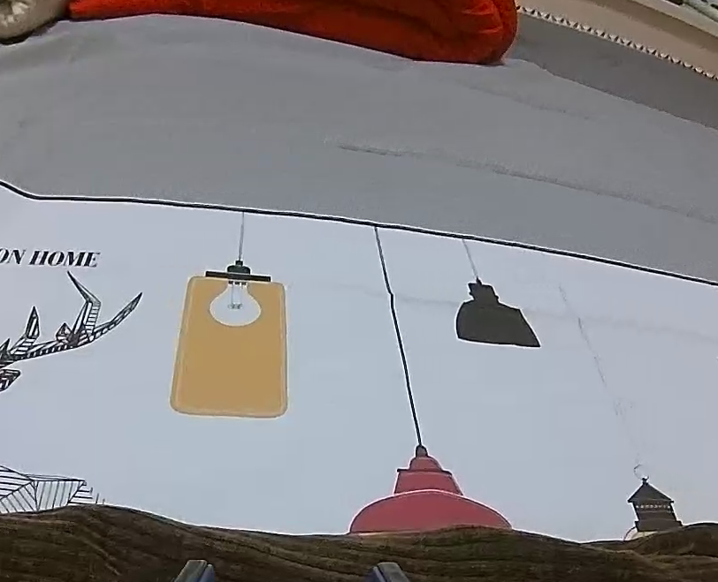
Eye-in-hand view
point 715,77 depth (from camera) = 52.7 in
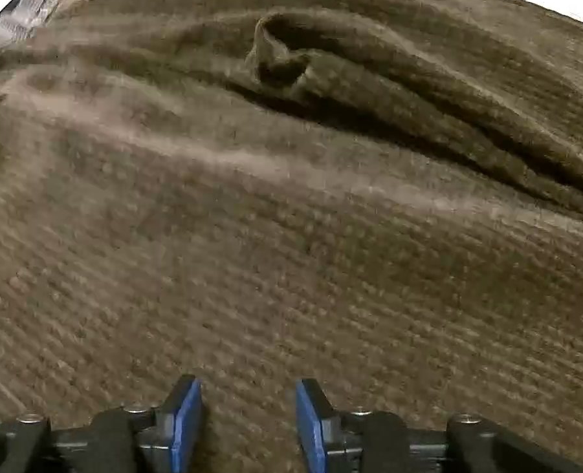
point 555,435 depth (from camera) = 6.0 in
